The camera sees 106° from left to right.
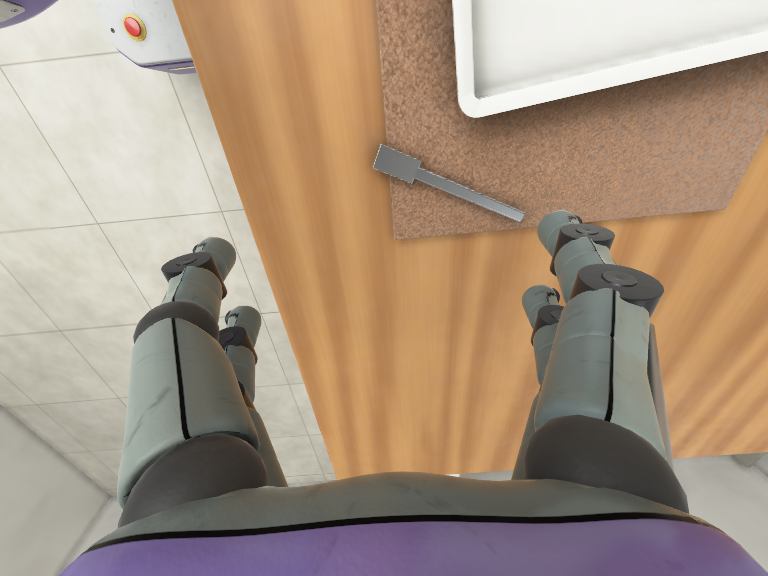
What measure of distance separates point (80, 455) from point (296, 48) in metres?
2.95

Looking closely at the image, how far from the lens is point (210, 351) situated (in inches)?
2.53

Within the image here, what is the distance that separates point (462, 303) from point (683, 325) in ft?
1.30

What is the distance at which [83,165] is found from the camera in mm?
1035

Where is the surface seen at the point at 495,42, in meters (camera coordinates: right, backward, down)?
(0.111, -0.288, -0.245)

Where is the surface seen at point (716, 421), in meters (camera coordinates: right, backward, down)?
(0.751, -0.650, 0.301)

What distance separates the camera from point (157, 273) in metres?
1.27

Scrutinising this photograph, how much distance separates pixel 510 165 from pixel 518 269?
155mm

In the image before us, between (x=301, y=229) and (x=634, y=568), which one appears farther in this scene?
(x=301, y=229)

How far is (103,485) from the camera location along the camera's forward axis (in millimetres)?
2182

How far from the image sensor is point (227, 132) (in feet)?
1.09

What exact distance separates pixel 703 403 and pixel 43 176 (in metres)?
2.08

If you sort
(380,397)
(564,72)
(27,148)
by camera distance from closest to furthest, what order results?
1. (564,72)
2. (380,397)
3. (27,148)

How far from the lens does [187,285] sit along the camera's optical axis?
0.286 feet

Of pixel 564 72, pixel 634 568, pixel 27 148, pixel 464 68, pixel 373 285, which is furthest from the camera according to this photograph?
pixel 27 148

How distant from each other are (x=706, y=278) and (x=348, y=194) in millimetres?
568

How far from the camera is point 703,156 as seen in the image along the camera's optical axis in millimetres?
353

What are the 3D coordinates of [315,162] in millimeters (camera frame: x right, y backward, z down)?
(-84, -352, -153)

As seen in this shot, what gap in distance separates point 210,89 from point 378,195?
21.4cm

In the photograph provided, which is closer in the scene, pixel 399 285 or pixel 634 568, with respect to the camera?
pixel 634 568

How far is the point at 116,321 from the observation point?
1.40 m

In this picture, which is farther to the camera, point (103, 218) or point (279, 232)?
point (103, 218)

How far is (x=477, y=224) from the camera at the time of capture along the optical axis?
1.284ft
